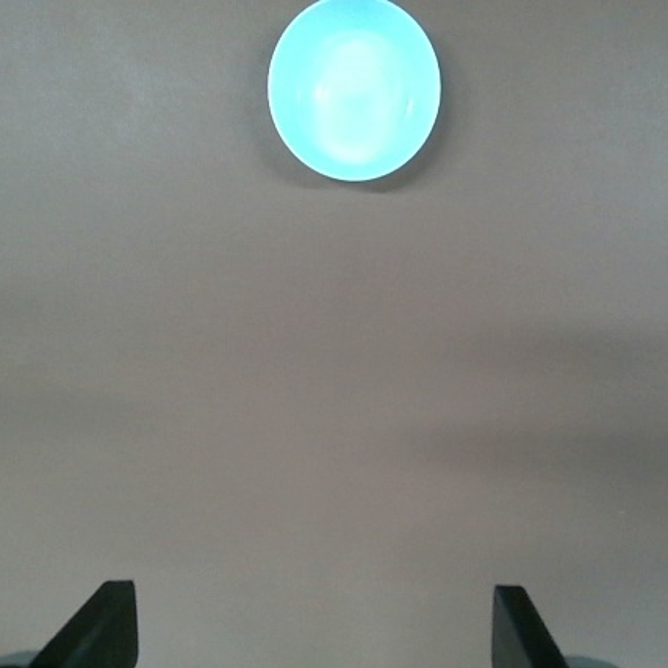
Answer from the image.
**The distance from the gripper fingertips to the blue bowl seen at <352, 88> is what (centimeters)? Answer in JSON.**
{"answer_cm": 40.2}

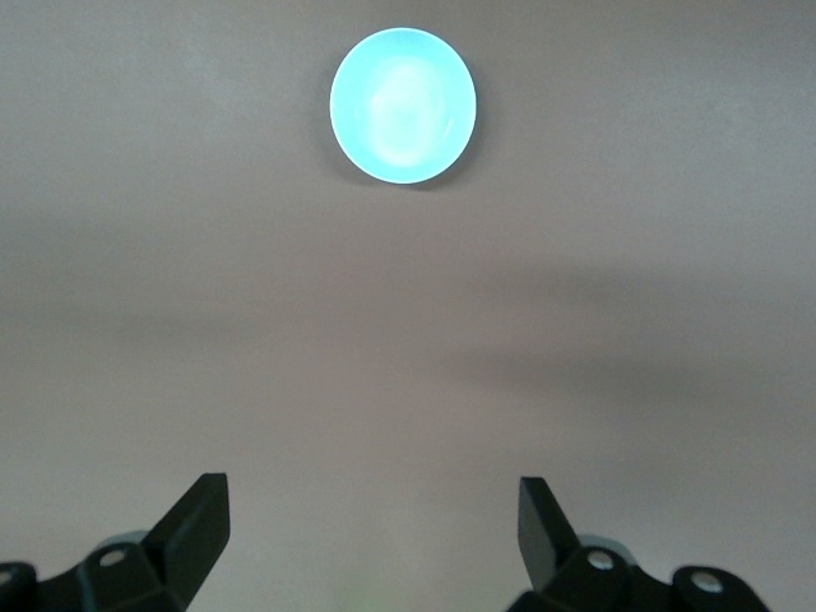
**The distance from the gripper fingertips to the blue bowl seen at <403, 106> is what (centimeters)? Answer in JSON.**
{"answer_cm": 36.5}

